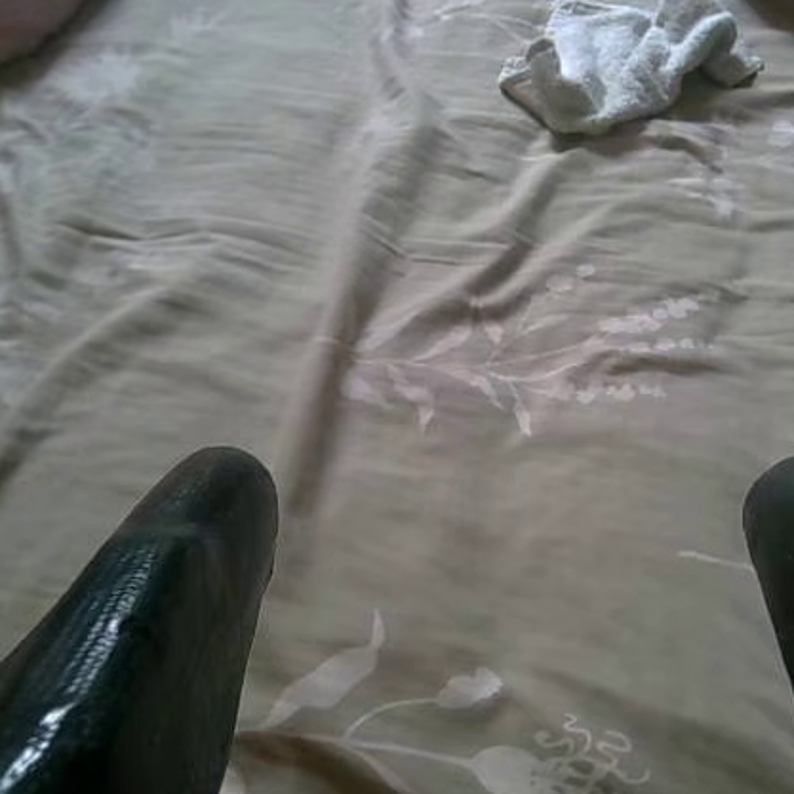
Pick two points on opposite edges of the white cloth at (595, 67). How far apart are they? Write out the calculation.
Actual span ≈ 19.6 cm
Edge pixels: (505, 67), (760, 67)
Span in pixels = 760 − 505 = 255 px
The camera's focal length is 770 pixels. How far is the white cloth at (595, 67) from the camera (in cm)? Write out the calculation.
Distance = focal length × actual span ÷ span in pixels = 770 × 19.6 ÷ 255 = 59.2 cm
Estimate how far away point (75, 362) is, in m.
0.453
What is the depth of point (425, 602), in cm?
36.2
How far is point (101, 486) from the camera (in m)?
0.404
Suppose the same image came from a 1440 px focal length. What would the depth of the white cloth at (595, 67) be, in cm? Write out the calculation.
Distance = focal length × actual span ÷ span in pixels = 1440 × 19.6 ÷ 255 = 110.7 cm
